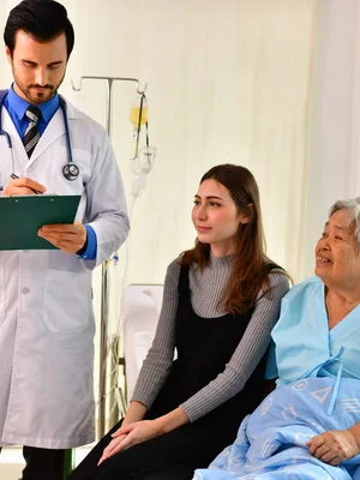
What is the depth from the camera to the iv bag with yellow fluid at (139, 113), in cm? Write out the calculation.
Edge pixels: (142, 96), (142, 127)
True size parallel to the image plane ≈ 12.1 cm
Size in pixels = 127 - 96 = 31 px
Focal length ≈ 830 px
Distance = focal length × true size / size in pixels = 830 × 12.1 / 31 = 324.0 cm
